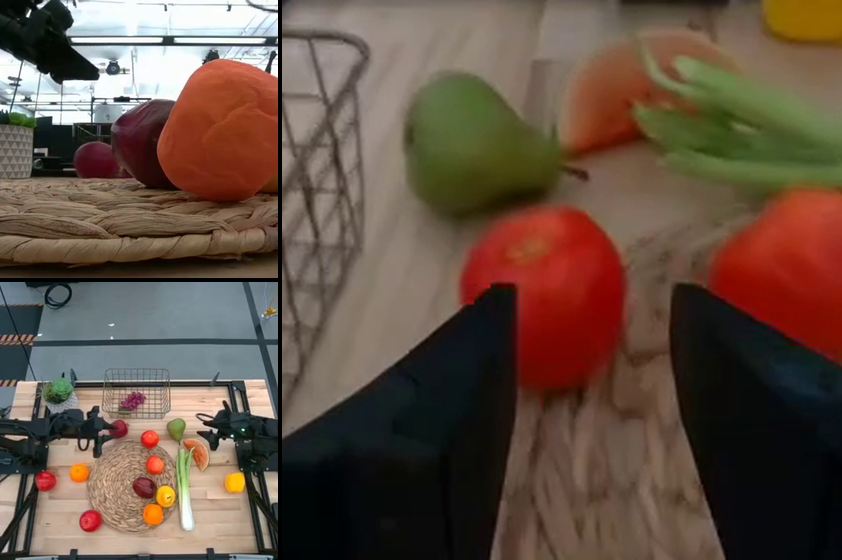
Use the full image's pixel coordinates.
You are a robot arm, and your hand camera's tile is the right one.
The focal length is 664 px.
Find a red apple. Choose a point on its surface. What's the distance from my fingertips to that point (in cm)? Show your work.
Where the fingertips would meet: at (605, 321), depth ≈ 11.0 cm
Red apple: at (540, 291), depth ≈ 26.0 cm
Ahead = object depth − fingertip depth = 26.0 − 11.0 = 15.0 cm
Right of the fingertips ≈ -1.1 cm
Down from the fingertips ≈ 1.5 cm
Total distance = √(ahead² + right² + down²) = √(15.0² + (-1.1)² + 1.5²) = 15.1 cm
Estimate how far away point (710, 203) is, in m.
0.394
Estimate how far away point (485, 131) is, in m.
0.359
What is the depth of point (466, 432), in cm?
6.4
